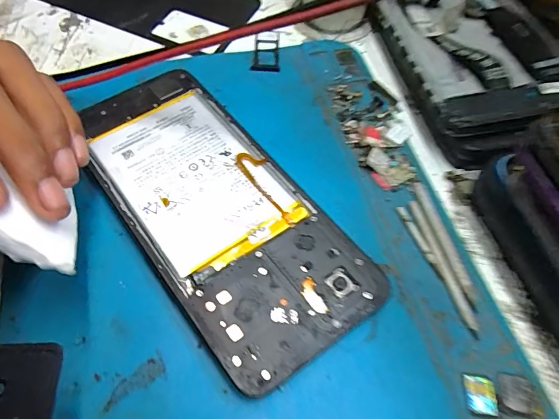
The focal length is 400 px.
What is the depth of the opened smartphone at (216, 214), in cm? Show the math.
Edges: (124, 92), (325, 351)
Real size across the view ~ 14.9 cm
Apparent size = sqrt((325 - 124)**2 + (351 - 92)**2) = 328 px
Depth = focal length * real size / apparent size = 400 * 14.9 / 328 = 18.2 cm
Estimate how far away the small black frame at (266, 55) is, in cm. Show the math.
Edges: (265, 33), (265, 72)
Real size across the view ~ 2.3 cm
Apparent size = 72 - 33 = 39 px
Depth = focal length * real size / apparent size = 400 * 2.3 / 39 = 23.6 cm
